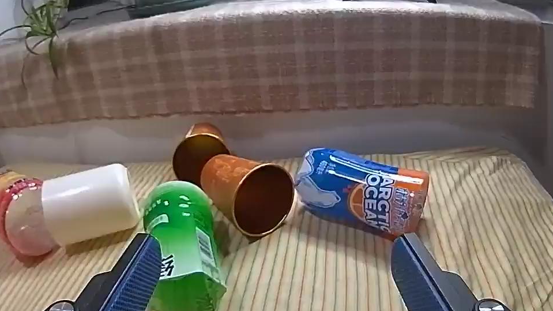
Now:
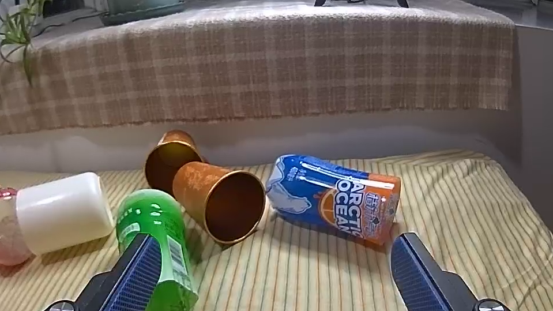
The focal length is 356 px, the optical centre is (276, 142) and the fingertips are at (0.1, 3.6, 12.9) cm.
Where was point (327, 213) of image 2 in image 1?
[356, 207]
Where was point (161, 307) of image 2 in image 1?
[187, 299]
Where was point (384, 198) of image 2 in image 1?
[413, 193]
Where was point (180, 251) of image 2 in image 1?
[208, 243]
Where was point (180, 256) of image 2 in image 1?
[208, 248]
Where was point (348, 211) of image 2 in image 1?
[376, 206]
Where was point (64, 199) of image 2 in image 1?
[89, 190]
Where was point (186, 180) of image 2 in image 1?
[214, 172]
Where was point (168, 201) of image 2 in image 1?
[196, 192]
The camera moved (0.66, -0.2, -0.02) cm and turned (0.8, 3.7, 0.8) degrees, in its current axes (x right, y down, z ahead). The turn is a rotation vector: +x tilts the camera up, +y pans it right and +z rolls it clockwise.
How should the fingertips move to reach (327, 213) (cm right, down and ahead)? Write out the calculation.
In image 1: (356, 207)
Lens distortion: small
With the camera's turn undone = (356, 207) rotated by (-0.8, -3.7, -0.8) degrees = (333, 210)
Disparity in x = 333 − 327 = 6 px, too small to triangulate
Depth ≈ 31.2 cm
Right of the camera ≈ 4.6 cm
Down from the camera ≈ 6.3 cm
Offset = (right, down, depth) − fingertips = (4.6, 6.3, 31.2) − (0.1, 3.6, 12.9) = (4.5, 2.7, 18.3) cm
Between the fingers? no
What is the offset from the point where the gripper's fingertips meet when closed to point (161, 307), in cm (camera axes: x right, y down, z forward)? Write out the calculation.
In image 1: (187, 299)
Lens distortion: too large to triangulate
Depth ≈ 23.1 cm
Right of the camera ≈ -8.4 cm
Down from the camera ≈ 12.1 cm
Offset = (right, down, depth) − fingertips = (-8.4, 12.1, 23.1) − (0.1, 3.6, 12.9) = (-8.5, 8.5, 10.2) cm
Between the fingers? no
